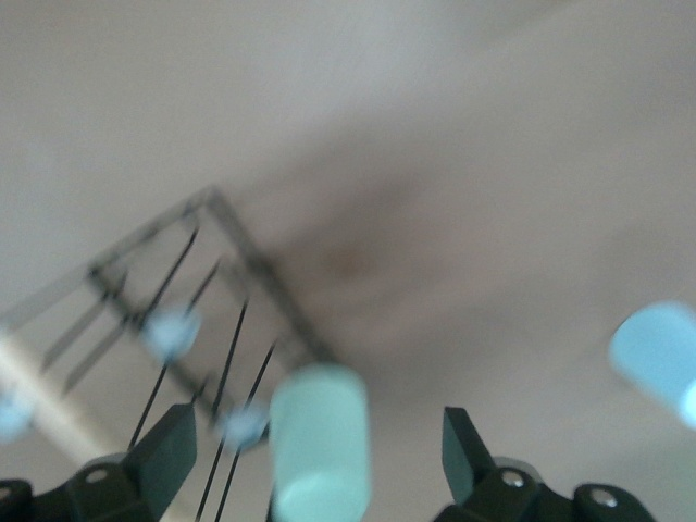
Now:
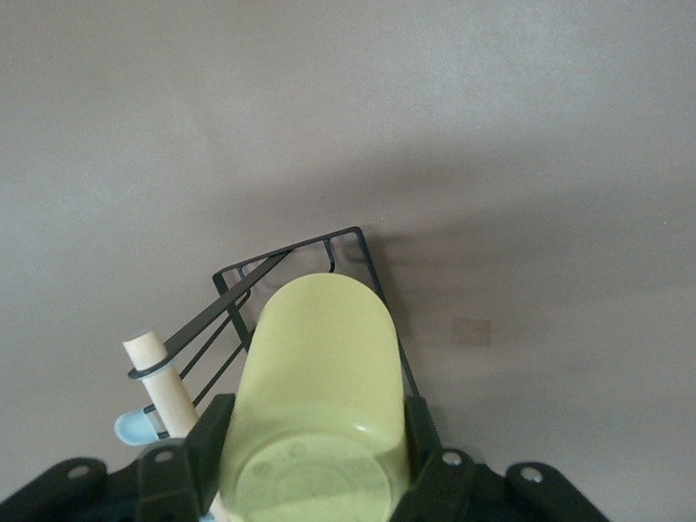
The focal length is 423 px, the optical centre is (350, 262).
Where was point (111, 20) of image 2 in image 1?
out of view
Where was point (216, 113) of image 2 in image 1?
[40, 110]
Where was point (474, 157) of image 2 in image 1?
[295, 103]
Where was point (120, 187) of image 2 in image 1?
out of view
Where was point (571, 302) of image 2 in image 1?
[416, 217]
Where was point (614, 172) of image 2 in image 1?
[416, 92]
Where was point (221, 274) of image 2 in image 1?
[94, 269]
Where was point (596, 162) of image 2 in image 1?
[399, 86]
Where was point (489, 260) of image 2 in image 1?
[336, 195]
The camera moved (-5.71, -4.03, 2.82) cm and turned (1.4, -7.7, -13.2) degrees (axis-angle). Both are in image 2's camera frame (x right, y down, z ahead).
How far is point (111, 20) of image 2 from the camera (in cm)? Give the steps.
Same point in image 1: out of view, so can't triangulate
Estimated depth ≈ 30.6 cm
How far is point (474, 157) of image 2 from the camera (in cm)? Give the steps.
Same point in image 1: (295, 103)
Lens distortion: small
With the camera's turn undone = (295, 103) rotated by (-1.4, 7.7, 13.2) degrees = (388, 113)
Shift in x = 388 - 474 = -86 px
Pixels from centre = 388 - 350 = 38 px
Depth = (focal length × move right - pixels from centre × move ahead) / shift = (423 × (-5.71) - 38 × 2.82) / (-86) = (-2415.33 - 107.16) / (-86) = -2522.49 / (-86) = 29.3 cm
